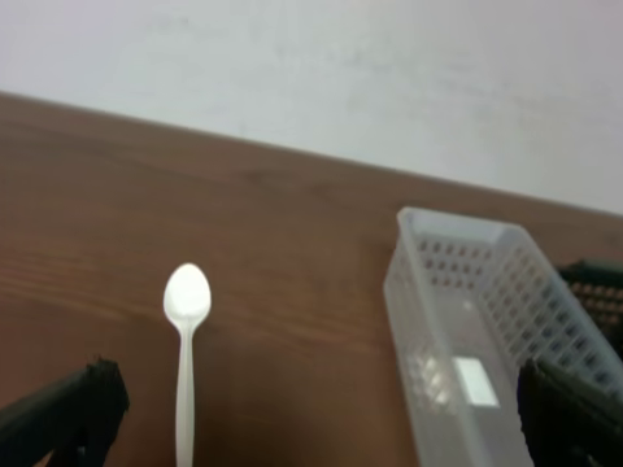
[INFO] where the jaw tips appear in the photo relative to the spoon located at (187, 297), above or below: Below
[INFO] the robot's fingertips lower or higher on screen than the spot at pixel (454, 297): Lower
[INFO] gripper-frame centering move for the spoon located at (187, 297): Left: 107 mm and down: 129 mm
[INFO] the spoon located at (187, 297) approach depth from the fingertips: 220 mm
